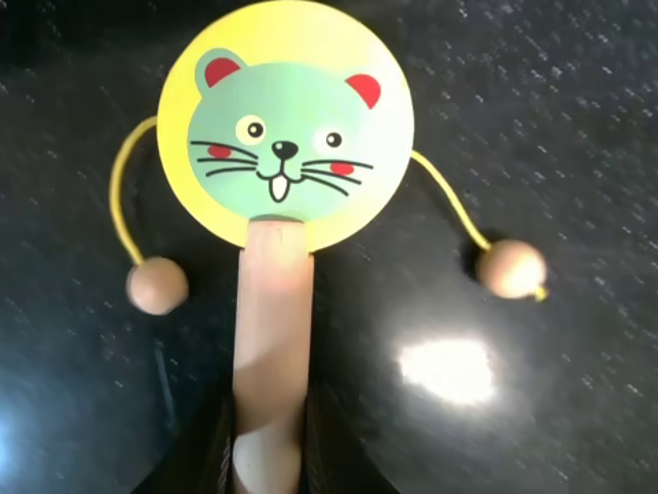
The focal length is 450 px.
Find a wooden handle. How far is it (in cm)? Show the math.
Position in the image: (272, 342)
Edge pixels: (235, 356), (308, 360)
Apparent size = √((308 - 235)² + (360 - 356)²) = 73 px
Actual size ≈ 1.4 cm
Distance from the camera = focal length × actual size / apparent size = 450 × 1.4 / 73 = 8.6 cm
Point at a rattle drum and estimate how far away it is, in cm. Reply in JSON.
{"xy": [285, 137], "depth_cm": 8.5}
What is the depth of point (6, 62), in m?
0.10
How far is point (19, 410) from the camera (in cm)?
10.3
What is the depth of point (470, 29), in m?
0.10
